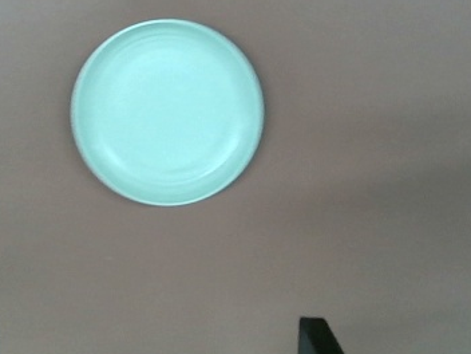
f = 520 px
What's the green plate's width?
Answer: 201mm
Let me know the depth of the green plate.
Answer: 563mm
